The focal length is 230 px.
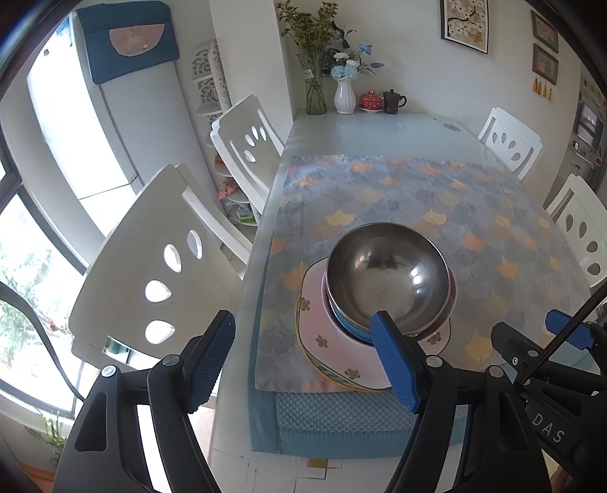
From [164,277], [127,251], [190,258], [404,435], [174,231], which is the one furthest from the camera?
[190,258]

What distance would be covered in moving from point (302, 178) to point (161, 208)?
0.331m

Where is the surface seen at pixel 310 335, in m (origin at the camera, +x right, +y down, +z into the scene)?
(0.011, 0.094, 0.252)

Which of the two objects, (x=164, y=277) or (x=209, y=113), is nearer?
(x=164, y=277)

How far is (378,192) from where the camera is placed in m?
0.472

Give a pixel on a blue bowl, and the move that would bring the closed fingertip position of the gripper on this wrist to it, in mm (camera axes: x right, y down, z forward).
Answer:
(350,327), offset (42, 28, 55)

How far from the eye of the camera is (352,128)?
74.1 cm

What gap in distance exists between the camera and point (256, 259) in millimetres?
394

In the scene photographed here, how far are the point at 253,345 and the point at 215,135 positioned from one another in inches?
17.82

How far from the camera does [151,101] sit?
676 millimetres

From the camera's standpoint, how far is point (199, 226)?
0.412 m

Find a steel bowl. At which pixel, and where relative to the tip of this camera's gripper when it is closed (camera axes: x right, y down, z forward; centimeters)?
[387,277], offset (9.1, -0.9, 10.1)

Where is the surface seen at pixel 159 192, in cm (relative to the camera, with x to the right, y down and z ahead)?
(-23.0, -9.8, 31.8)

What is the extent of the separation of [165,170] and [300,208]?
269 mm

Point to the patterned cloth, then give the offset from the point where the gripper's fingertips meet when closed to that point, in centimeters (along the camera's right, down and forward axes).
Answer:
(474, 212), offset (38.6, -12.5, 27.8)

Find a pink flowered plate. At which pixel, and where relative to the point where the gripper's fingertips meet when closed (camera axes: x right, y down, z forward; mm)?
(326, 341), offset (29, 68, 125)

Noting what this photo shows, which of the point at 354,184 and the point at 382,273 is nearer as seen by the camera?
the point at 382,273

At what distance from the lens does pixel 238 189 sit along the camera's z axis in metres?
1.197

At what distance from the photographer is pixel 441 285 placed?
191mm

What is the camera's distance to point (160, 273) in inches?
12.44

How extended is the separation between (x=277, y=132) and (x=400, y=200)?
26.13 inches
